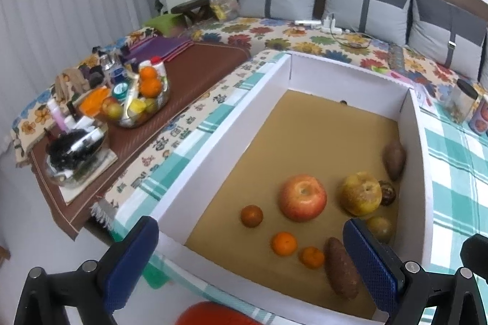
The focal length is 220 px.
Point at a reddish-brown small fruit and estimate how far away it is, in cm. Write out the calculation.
Location: (251, 216)
Endpoints: (239, 216), (263, 216)
Span in the image = 263 - 239 = 24 px
Actual span ≈ 3.3 cm
Distance from the camera = focal length · actual span / span in the image = 220 · 3.3 / 24 = 30.2 cm
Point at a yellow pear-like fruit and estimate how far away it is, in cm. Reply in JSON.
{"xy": [360, 193], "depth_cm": 28.4}
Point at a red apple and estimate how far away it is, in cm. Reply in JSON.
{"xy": [302, 193], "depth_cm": 29.1}
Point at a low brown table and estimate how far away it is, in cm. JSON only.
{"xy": [195, 75], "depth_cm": 78.5}
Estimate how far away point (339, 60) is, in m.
0.836
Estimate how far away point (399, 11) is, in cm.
87.6
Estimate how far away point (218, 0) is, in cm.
120.3
